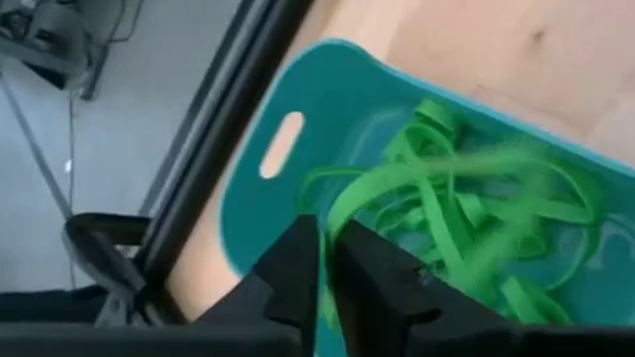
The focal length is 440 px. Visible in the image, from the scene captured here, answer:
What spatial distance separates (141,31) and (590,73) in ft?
7.129

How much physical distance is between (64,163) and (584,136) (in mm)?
2635

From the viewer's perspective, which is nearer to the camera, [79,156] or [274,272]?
[274,272]

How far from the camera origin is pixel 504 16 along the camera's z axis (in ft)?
0.627

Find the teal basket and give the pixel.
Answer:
(254, 207)

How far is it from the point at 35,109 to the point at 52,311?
5.765ft

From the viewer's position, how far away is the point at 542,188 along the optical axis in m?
0.164

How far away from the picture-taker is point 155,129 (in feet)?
6.034

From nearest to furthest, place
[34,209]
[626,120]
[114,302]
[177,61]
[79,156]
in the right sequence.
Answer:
[626,120], [114,302], [177,61], [79,156], [34,209]

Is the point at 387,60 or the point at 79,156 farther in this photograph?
the point at 79,156

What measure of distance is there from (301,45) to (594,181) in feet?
0.544

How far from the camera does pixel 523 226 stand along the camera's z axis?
0.165 meters

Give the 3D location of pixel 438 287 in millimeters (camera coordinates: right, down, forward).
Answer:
(19, 17, 71)

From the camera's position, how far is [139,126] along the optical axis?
1924mm

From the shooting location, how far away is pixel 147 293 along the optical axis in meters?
0.276

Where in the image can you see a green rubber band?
(350,200)

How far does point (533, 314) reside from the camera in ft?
0.505

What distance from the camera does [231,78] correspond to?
257 millimetres

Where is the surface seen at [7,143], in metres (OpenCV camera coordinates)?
(-2.175, -0.247, 2.892)
